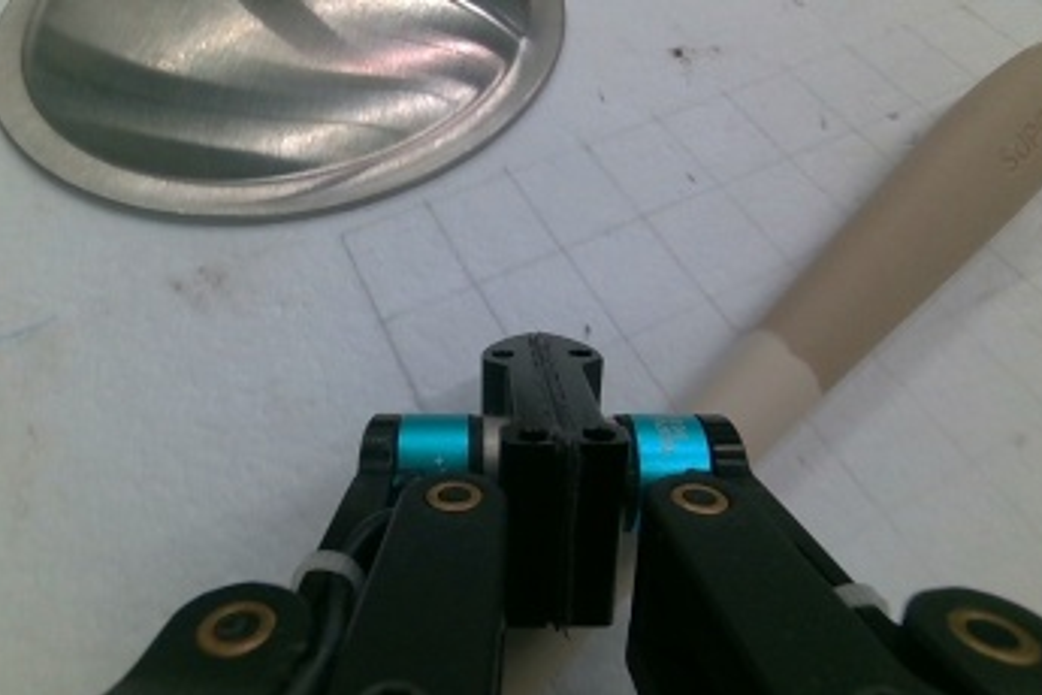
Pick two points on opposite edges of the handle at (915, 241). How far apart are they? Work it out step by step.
Real size ≈ 2.1 cm
Edges: (871, 197), (950, 276)
Apparent size = √((950 − 871)² + (276 − 197)²) = 112 px
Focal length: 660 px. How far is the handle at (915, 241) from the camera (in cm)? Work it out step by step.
Distance from the camera = focal length × real size / apparent size = 660 × 2.1 / 112 = 12.4 cm
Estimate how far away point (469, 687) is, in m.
0.04
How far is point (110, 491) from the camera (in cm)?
11.0
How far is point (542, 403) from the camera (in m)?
0.08
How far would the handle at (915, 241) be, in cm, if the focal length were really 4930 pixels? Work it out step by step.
Distance from the camera = focal length × real size / apparent size = 4930 × 2.1 / 112 = 92.4 cm
